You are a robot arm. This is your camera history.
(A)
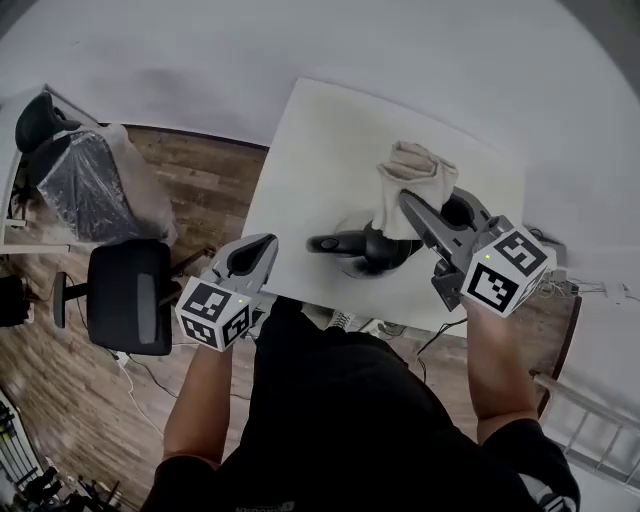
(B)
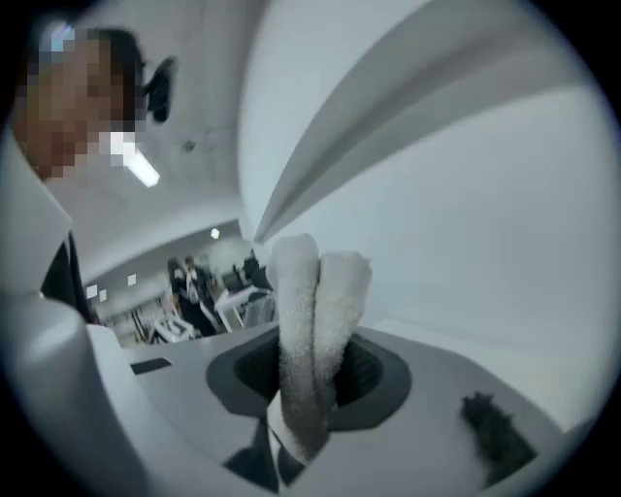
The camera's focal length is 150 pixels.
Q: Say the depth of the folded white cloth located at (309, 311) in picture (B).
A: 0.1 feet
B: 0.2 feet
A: B
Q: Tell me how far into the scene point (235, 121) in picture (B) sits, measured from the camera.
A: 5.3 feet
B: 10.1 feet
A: A
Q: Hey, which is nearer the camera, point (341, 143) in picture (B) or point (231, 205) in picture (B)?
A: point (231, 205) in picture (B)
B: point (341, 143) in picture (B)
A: B
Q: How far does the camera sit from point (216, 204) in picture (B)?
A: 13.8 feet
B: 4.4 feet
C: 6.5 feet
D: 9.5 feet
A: D
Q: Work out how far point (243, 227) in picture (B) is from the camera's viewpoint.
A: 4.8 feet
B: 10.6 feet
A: B
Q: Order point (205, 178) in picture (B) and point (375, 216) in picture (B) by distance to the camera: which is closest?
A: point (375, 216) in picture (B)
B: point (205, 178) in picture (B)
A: A
